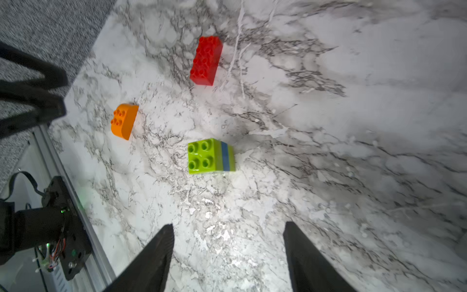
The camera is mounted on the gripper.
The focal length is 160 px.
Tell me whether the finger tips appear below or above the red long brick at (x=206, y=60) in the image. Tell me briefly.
The finger tips appear below the red long brick at (x=206, y=60) in the image.
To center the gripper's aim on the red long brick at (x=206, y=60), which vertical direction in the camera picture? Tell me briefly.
Up in the wrist-cam view.
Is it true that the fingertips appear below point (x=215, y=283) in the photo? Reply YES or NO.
NO.
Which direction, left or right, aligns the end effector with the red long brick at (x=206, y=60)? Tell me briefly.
Left, no doubt.
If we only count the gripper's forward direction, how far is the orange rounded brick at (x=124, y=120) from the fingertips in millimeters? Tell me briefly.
215 mm.
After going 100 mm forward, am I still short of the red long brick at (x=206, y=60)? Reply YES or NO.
YES
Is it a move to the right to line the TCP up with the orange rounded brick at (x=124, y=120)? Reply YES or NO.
NO
